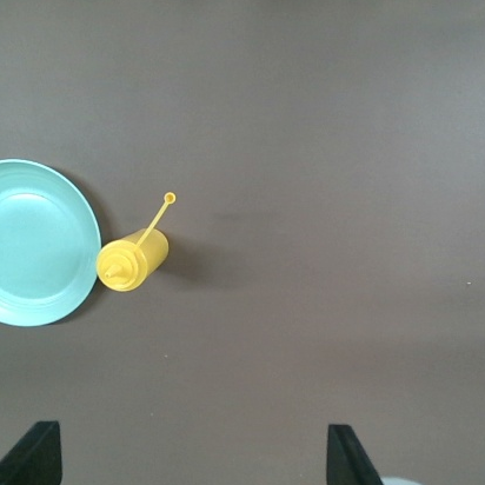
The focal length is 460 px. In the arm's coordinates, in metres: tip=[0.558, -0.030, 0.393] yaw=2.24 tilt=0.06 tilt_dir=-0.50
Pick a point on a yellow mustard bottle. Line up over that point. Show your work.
Yellow mustard bottle: at (132, 260)
Going straight down, the gripper lands at: (233, 271)
Error right in the picture ≈ -0.085 m
Error up in the picture ≈ 0.033 m
Picture right, in the arm's axes = (cos(yaw), sin(yaw)) = (cos(2.24), sin(2.24)) = (-0.620, 0.784)
Picture up, in the arm's axes = (-sin(yaw), cos(yaw)) = (-0.784, -0.620)
Move = error right * picture right + error up * picture up = -0.085 * (-0.620, 0.784) + 0.033 * (-0.784, -0.620) = (0.027, -0.087) m
New position = tip + move = (0.558, -0.030) + (0.027, -0.087) = (0.585, -0.117) m
Distance to move = sqrt(0.027^2 + (-0.087)^2) = 0.091 m
Lined up already (within 0.02 m)? 0.091 >= 0.02, so no
